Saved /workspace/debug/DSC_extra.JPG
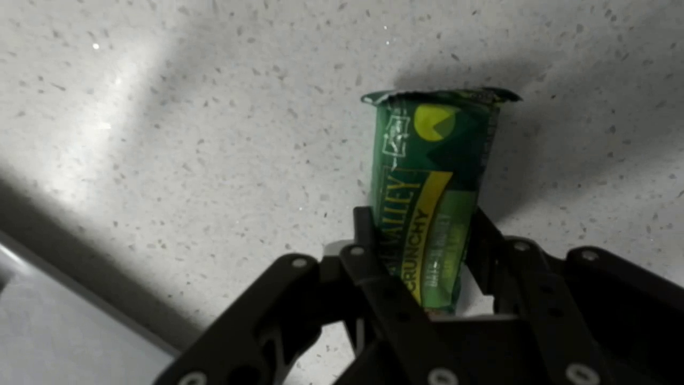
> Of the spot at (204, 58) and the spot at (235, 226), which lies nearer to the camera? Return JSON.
{"answer": "spot at (204, 58)"}
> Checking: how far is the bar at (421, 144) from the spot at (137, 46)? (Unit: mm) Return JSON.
{"answer_mm": 112}
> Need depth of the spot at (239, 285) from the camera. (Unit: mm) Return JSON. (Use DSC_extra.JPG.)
{"answer_mm": 192}
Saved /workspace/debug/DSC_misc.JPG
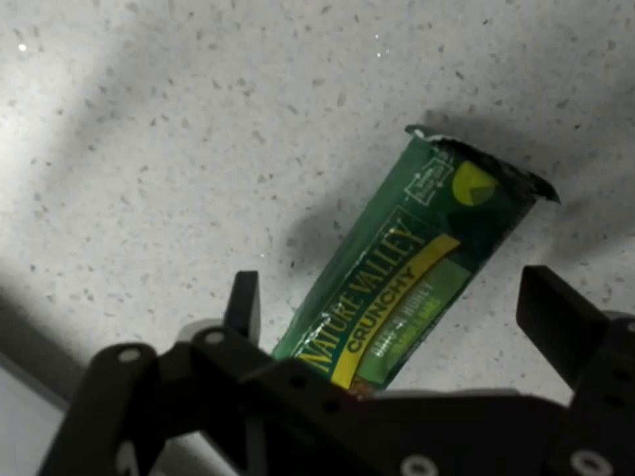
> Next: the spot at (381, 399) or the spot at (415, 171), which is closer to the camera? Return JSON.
{"answer": "spot at (381, 399)"}
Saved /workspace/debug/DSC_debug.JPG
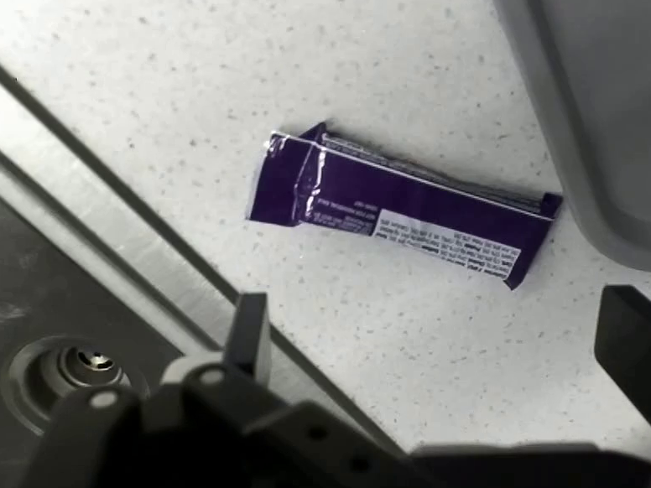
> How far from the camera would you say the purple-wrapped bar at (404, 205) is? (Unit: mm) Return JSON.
{"answer_mm": 269}
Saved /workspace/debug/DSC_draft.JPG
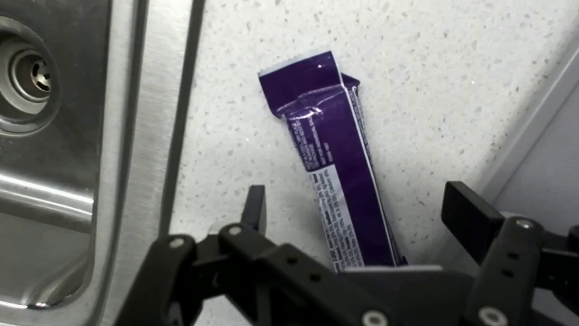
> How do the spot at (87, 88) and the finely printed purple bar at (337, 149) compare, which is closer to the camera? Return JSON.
{"answer": "finely printed purple bar at (337, 149)"}
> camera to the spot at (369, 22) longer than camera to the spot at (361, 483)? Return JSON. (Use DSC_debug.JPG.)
{"answer": true}
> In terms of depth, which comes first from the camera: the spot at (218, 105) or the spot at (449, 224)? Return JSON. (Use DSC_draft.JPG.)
{"answer": "spot at (449, 224)"}
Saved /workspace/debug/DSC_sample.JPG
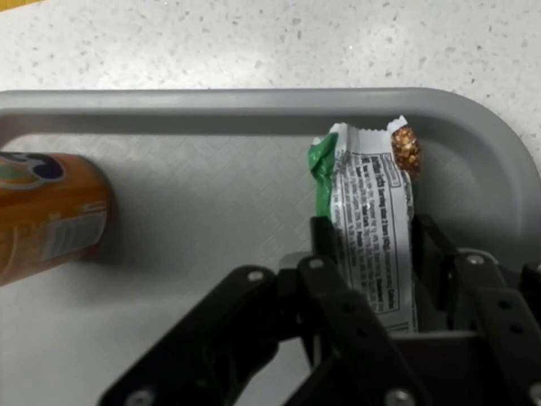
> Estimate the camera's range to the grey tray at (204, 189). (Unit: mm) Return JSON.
{"answer_mm": 214}
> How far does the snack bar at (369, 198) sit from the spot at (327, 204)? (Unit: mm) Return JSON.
{"answer_mm": 17}
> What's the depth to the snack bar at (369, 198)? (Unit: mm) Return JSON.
{"answer_mm": 159}
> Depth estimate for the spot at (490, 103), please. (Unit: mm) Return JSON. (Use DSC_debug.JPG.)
{"answer_mm": 271}
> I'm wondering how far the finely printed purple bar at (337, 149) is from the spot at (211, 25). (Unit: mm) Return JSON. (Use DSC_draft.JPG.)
{"answer_mm": 94}
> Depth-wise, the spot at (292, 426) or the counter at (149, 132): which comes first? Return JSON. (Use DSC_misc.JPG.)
{"answer": "spot at (292, 426)"}
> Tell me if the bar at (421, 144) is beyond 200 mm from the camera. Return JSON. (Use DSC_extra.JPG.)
{"answer": false}
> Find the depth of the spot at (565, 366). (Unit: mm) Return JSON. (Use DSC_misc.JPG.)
{"answer_mm": 135}
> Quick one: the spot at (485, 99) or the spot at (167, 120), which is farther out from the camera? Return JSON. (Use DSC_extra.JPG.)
{"answer": "spot at (167, 120)"}
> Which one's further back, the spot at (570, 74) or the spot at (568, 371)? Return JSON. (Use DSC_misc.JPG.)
{"answer": "spot at (570, 74)"}
